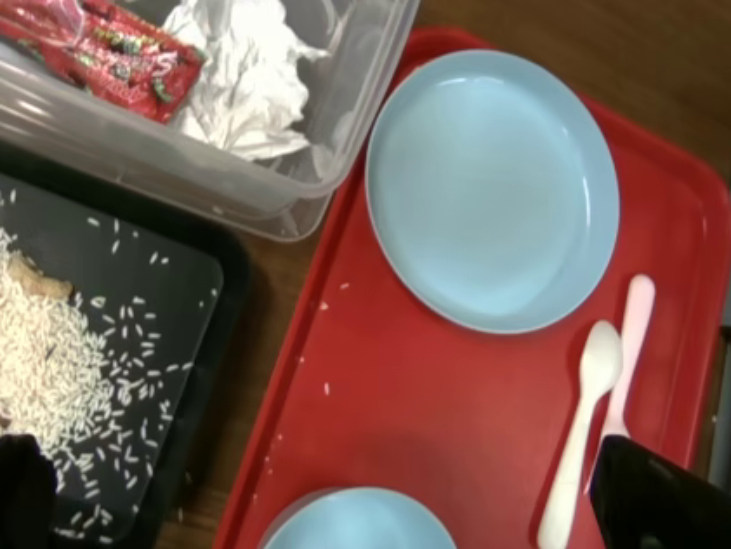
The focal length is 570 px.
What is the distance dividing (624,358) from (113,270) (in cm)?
34.2

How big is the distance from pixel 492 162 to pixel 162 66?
22.0 centimetres

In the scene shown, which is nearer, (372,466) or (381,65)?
(381,65)

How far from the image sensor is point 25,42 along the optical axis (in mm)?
274

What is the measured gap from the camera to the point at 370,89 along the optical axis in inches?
9.99

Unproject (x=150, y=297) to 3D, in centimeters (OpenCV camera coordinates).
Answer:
(-12.0, 1.3, 30.5)

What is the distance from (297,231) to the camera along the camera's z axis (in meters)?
0.34

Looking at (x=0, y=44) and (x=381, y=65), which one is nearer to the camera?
(x=381, y=65)

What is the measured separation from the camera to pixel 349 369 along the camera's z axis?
342 mm

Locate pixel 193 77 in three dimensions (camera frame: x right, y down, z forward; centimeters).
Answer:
(-9.4, -10.8, 30.0)

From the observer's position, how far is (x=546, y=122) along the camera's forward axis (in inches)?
15.86

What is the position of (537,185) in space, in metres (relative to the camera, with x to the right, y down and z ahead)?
(0.118, -0.062, 0.399)

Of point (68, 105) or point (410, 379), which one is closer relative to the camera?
point (68, 105)

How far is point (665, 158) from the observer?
43.5 cm

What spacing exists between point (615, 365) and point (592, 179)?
12.9 cm

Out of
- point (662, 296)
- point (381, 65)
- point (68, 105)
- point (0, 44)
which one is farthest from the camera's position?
point (662, 296)

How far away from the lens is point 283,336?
0.33 metres

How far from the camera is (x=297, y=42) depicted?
33.2 cm

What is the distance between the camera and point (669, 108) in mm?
457

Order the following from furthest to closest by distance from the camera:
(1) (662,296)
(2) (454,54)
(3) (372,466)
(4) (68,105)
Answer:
1. (1) (662,296)
2. (2) (454,54)
3. (3) (372,466)
4. (4) (68,105)

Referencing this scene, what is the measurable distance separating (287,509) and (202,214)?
175 millimetres

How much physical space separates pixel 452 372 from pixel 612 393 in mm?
123

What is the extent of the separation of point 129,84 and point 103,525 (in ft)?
0.76
